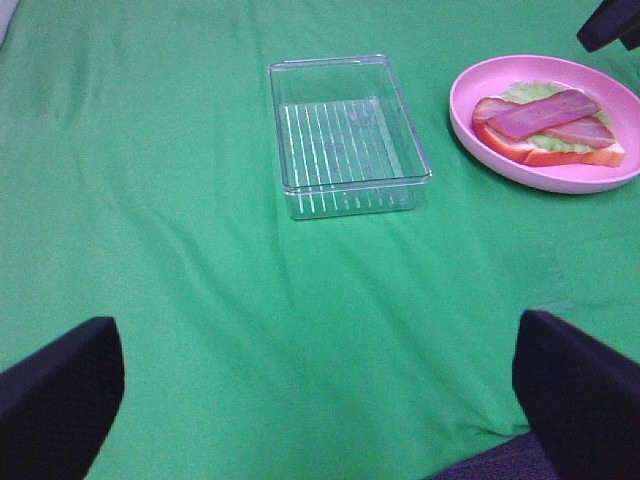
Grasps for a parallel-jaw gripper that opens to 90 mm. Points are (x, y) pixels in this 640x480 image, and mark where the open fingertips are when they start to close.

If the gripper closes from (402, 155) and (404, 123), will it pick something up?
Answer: No

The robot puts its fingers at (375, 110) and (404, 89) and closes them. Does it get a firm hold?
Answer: Yes

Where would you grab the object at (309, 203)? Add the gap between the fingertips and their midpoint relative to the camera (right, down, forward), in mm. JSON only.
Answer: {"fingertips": [[379, 140], [427, 136]], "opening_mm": 49, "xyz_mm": [87, -81, 505]}

